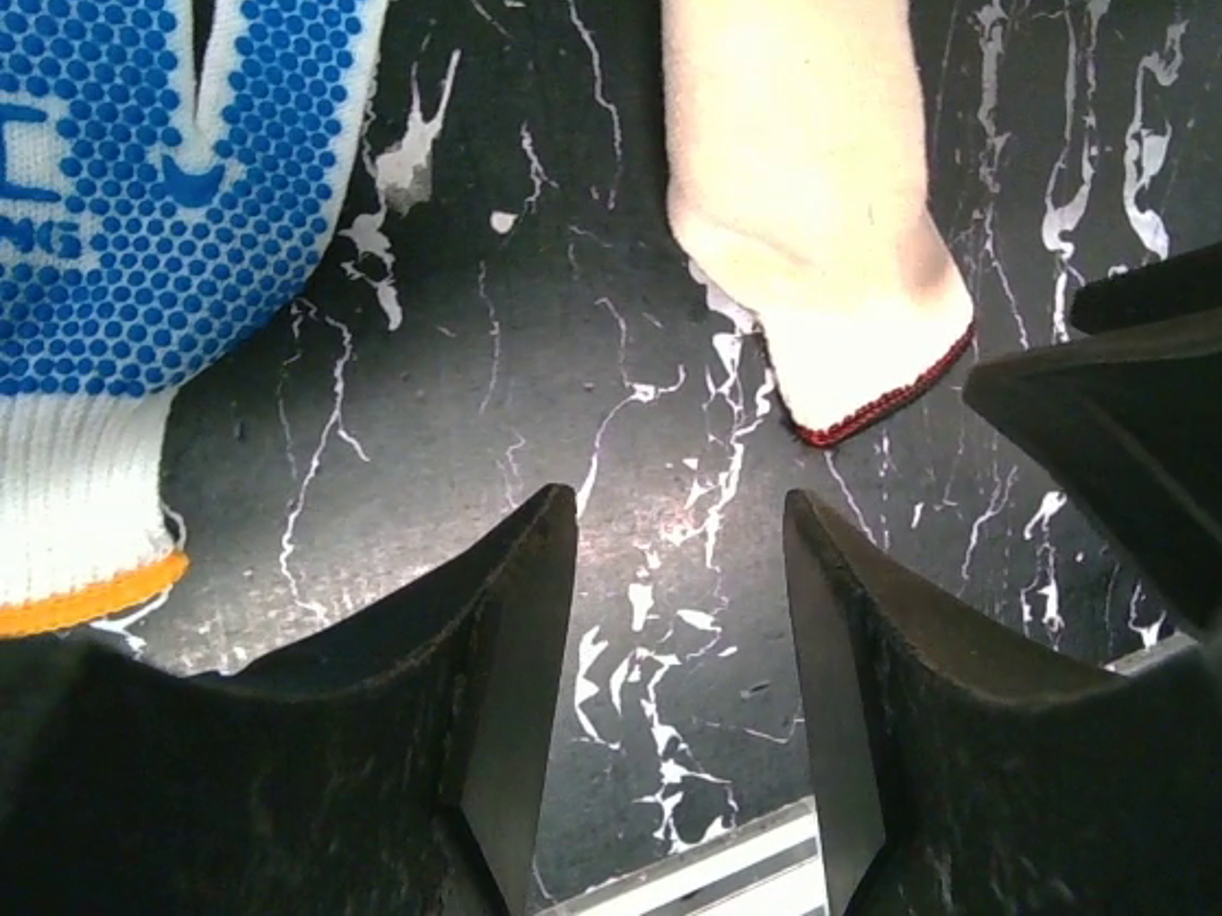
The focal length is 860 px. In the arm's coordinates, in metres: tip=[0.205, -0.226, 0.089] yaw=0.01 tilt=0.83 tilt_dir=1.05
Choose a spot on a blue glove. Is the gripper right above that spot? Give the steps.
Blue glove: pixel (154, 195)
Going straight down, the gripper lands at: (533, 422)
Error right in the picture ≈ -0.078 m
Error up in the picture ≈ 0.054 m
Picture right, in the arm's axes = (cos(yaw), sin(yaw)) = (cos(0.01), sin(0.01)) = (1.000, 0.010)
Picture up, in the arm's axes = (-sin(yaw), cos(yaw)) = (-0.010, 1.000)
Move = error right × picture right + error up × picture up = -0.078 × (1.000, 0.010) + 0.054 × (-0.010, 1.000) = (-0.079, 0.053) m
New position = tip + move = (0.205, -0.226) + (-0.079, 0.053) = (0.126, -0.173) m
Length of the move = √((-0.079)² + 0.053²) = 0.095 m
Lined up (within 0.02 m)? 0.095 ≥ 0.02, so no
